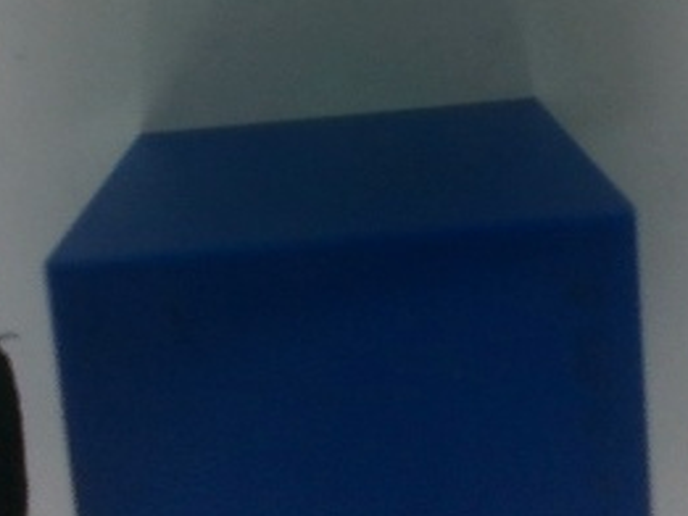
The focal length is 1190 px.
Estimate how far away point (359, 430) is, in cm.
10.5
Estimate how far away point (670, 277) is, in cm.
15.6
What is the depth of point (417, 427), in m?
0.10
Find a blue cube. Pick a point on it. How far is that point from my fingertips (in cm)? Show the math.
Where the fingertips would meet: at (381, 426), depth ≈ 11.9 cm
Blue cube: at (349, 354), depth ≈ 10.4 cm
Ahead = object depth - fingertip depth = 10.4 - 11.9 = -1.5 cm
Right of the fingertips ≈ -0.3 cm
Down from the fingertips ≈ -1.0 cm
Distance = √(ahead² + right² + down²) = √((-1.5)² + (-0.3)² + (-1.0)²) = 1.8 cm
